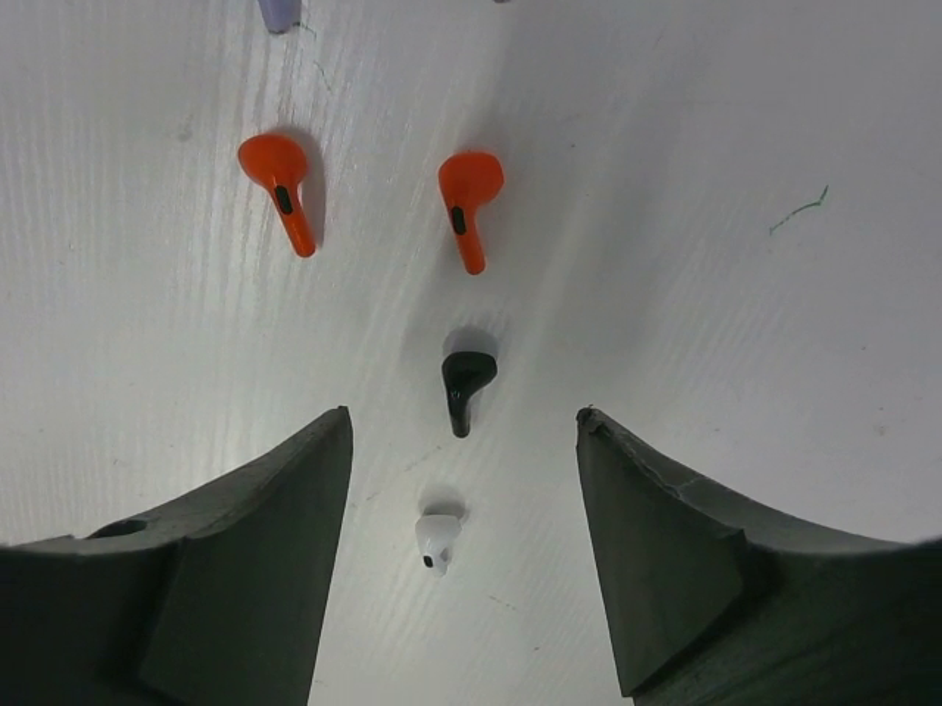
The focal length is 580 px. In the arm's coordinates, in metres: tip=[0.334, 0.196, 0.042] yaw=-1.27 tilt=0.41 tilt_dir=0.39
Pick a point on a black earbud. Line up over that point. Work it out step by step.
Black earbud: at (468, 371)
Where the gripper would land: (467, 376)
Error right in the picture ≈ 0.000 m
Error up in the picture ≈ 0.001 m
Picture right, in the arm's axes = (cos(yaw), sin(yaw)) = (cos(-1.27), sin(-1.27)) = (0.296, -0.955)
Picture up, in the arm's axes = (-sin(yaw), cos(yaw)) = (0.955, 0.296)
Move = error right × picture right + error up × picture up = 0.000 × (0.296, -0.955) + 0.001 × (0.955, 0.296) = (0.001, 0.000) m
Target = tip + move = (0.334, 0.196) + (0.001, 0.000) = (0.335, 0.196) m
Length of the move = √(0.001² + 0.000²) = 0.001 m
Already lined up (within 0.02 m)? 0.001 < 0.02, so yes
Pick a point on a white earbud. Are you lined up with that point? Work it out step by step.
White earbud: at (436, 530)
Where the gripper would land: (467, 376)
Error right in the picture ≈ -0.011 m
Error up in the picture ≈ -0.067 m
Picture right, in the arm's axes = (cos(yaw), sin(yaw)) = (cos(-1.27), sin(-1.27)) = (0.296, -0.955)
Picture up, in the arm's axes = (-sin(yaw), cos(yaw)) = (0.955, 0.296)
Move = error right × picture right + error up × picture up = -0.011 × (0.296, -0.955) + (-0.067) × (0.955, 0.296) = (-0.067, -0.009) m
Target = tip + move = (0.334, 0.196) + (-0.067, -0.009) = (0.267, 0.187) m
Length of the move = √((-0.067)² + (-0.009)²) = 0.068 m
Lined up (within 0.02 m)? 0.068 ≥ 0.02, so no
